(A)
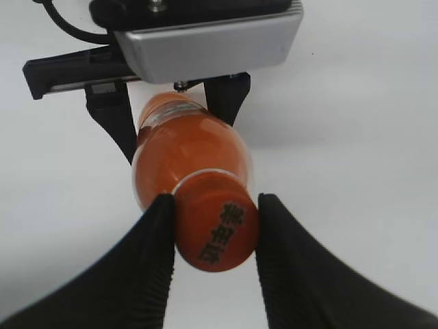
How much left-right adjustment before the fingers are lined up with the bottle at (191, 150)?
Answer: 1 centimetre left.
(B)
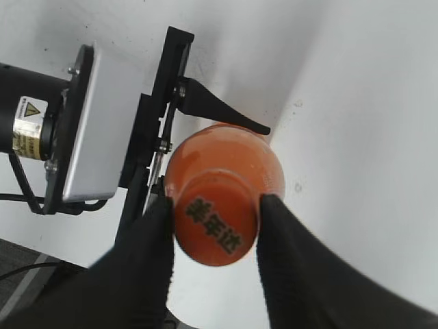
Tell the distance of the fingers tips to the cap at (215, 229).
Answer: 1 centimetre.
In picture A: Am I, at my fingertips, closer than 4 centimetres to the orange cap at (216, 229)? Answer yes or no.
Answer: Yes.
